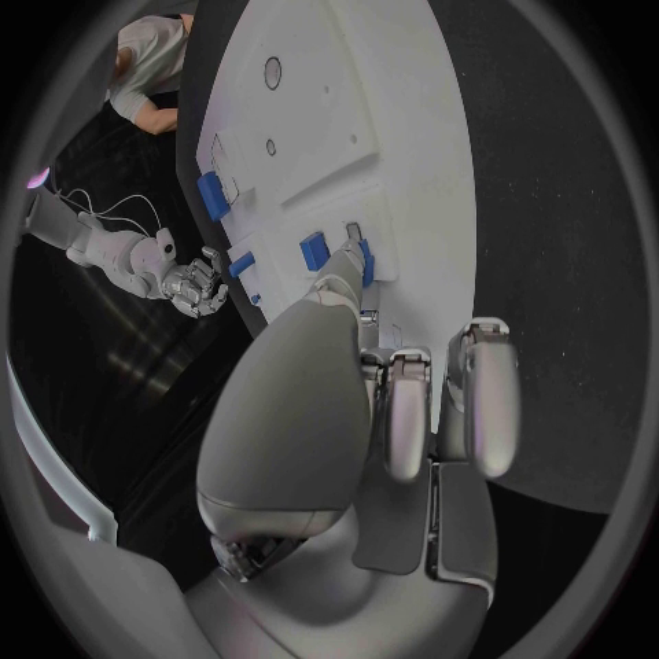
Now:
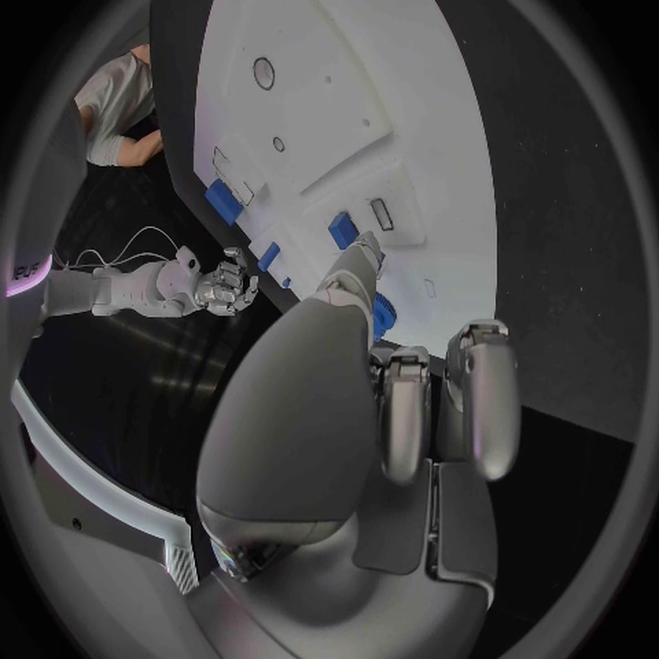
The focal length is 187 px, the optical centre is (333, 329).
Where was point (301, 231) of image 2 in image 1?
[277, 246]
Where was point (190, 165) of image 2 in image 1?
[193, 149]
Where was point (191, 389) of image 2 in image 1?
[143, 381]
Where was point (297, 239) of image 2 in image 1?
[271, 254]
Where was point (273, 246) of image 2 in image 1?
[249, 255]
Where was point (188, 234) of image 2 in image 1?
[179, 222]
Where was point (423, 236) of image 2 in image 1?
[395, 273]
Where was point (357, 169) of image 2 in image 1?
[339, 189]
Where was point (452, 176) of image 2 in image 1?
[433, 211]
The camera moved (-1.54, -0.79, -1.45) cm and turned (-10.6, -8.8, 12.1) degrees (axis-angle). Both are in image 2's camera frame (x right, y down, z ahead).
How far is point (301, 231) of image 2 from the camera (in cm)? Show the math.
Match in image 1: (277, 246)
Lens distortion: too large to triangulate
Estimated depth ≈ 21.1 cm
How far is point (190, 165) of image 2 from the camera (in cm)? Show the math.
Match in image 1: (193, 149)
Lens distortion: too large to triangulate
Estimated depth ≈ 24.5 cm
